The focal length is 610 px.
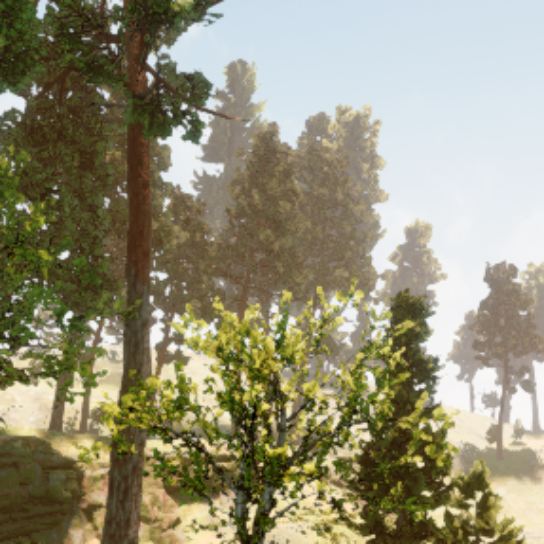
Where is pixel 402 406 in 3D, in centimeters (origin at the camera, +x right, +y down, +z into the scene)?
(561, 584, 2510)

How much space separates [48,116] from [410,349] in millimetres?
24994

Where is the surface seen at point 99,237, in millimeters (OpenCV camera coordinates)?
(-9809, -1686, 35848)

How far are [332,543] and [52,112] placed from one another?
90.2 feet

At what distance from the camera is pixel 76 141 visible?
34.7m

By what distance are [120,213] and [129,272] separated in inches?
804

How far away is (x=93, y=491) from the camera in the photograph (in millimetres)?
36197

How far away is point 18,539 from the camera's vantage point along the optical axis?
32.9 metres

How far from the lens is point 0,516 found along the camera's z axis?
31.7 meters

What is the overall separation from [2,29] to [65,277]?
15824mm

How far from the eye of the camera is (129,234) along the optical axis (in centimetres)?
2874

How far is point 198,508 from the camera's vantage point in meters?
37.7

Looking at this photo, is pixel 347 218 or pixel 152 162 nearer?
pixel 152 162

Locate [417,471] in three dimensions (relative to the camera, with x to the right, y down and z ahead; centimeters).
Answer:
(596, 817, 2356)

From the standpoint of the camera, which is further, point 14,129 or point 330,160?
point 330,160

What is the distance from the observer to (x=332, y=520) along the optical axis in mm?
30500

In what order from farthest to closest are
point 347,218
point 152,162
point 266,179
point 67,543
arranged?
point 347,218
point 266,179
point 152,162
point 67,543

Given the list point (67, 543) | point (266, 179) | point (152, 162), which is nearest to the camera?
point (67, 543)

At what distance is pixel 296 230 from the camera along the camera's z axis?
184 feet

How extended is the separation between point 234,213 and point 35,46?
31.0 meters

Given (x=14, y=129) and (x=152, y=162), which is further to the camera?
(x=152, y=162)

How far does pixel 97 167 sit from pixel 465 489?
91.3 ft

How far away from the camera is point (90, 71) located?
76.0ft
